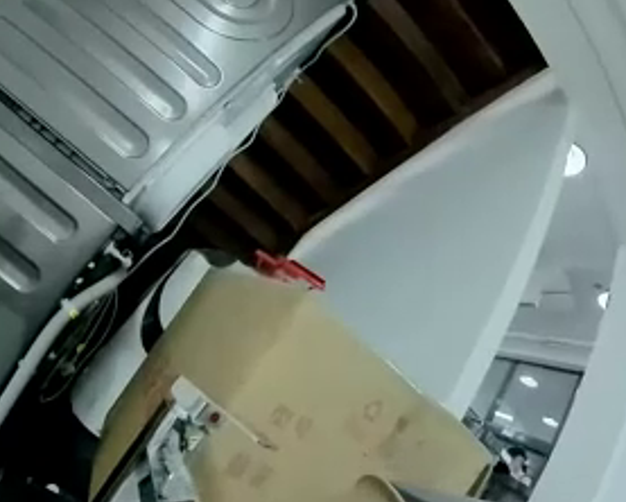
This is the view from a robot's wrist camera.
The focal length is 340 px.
* **depth separation the spot at pixel [184, 270] to the spot at pixel [482, 59]:** 0.2m
